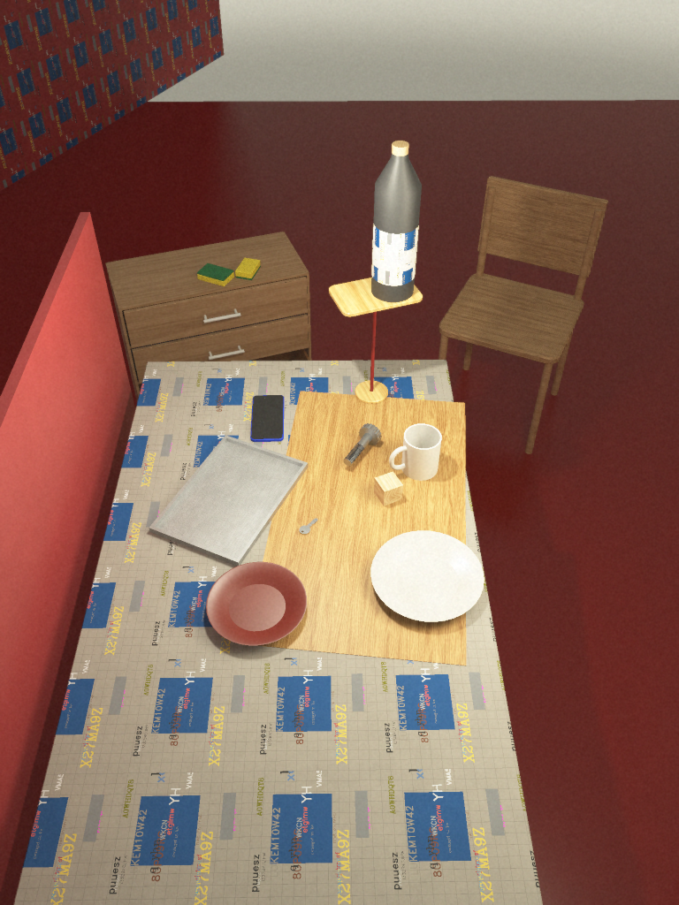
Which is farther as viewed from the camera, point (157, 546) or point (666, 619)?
point (666, 619)

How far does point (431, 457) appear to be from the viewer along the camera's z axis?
1.64 metres

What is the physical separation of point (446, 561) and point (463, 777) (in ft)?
1.34

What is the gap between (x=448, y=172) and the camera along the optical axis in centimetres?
476.0

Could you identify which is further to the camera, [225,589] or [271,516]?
[271,516]

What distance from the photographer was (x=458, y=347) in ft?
11.67

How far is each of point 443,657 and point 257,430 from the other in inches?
26.04

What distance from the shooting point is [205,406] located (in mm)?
1841

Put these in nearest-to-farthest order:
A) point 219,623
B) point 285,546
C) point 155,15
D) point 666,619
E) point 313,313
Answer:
1. point 219,623
2. point 285,546
3. point 666,619
4. point 313,313
5. point 155,15

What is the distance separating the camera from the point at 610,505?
2900mm

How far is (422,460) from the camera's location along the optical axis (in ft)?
5.37

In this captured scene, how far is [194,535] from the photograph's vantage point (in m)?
1.57

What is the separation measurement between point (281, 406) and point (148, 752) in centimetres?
82.1

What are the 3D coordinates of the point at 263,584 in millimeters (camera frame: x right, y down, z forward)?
(-138, 242, 1483)

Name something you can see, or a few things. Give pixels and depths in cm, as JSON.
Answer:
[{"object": "plate", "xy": [256, 604], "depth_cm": 145.3}]

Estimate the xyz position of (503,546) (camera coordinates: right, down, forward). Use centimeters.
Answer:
(55.8, 32.0, 276.3)

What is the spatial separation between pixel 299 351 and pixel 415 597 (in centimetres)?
161.2

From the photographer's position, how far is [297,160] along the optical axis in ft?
15.98
